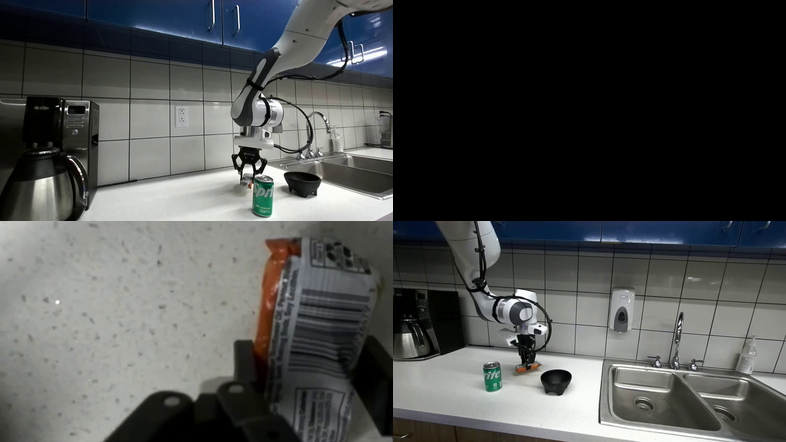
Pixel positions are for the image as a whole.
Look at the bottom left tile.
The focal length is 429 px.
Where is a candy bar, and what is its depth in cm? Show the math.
Location: (320, 338)
Edges: (254, 340), (360, 353)
Span in pixels = √((360 − 254)² + (353 − 340)²) = 107 px
Real span ≈ 3.8 cm
Depth = focal length × real span / span in pixels = 429 × 3.8 / 107 = 15.2 cm
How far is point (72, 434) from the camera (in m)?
0.212
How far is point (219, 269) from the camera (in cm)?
19.2
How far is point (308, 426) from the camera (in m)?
0.158
